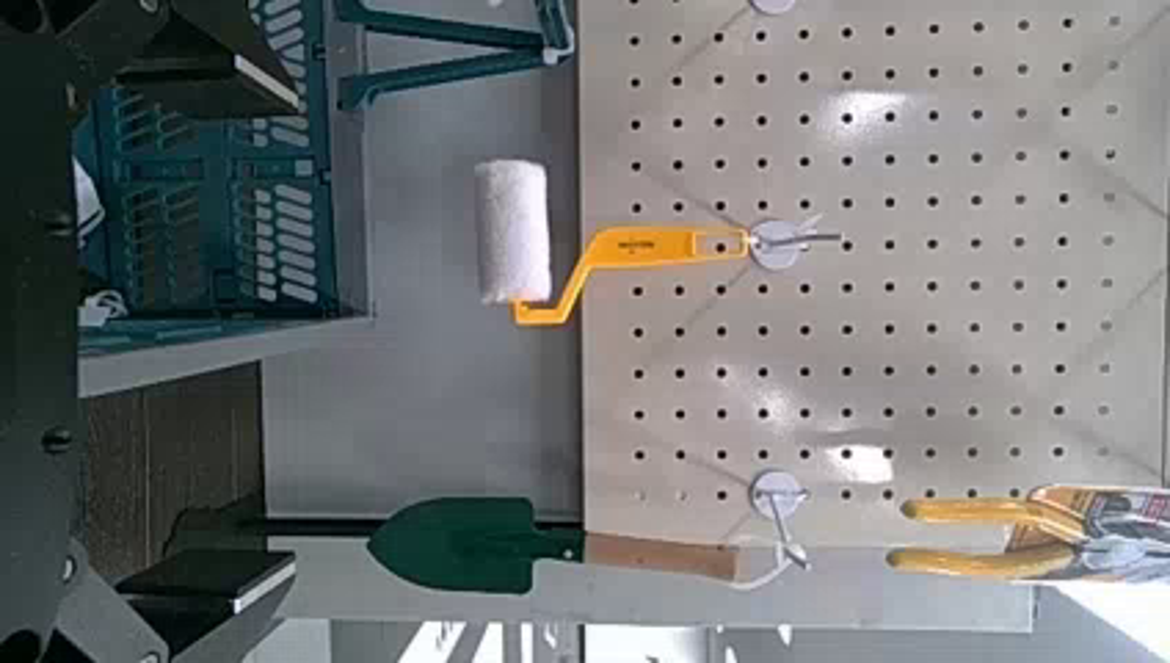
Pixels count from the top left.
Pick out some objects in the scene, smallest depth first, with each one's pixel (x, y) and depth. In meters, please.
yellow-handled pliers: [1069, 531], 0.324 m
green garden trowel: [487, 545], 0.348 m
metal pegboard: [989, 313], 0.408 m
white round hook: [765, 238], 0.410 m
white round hook: [776, 493], 0.421 m

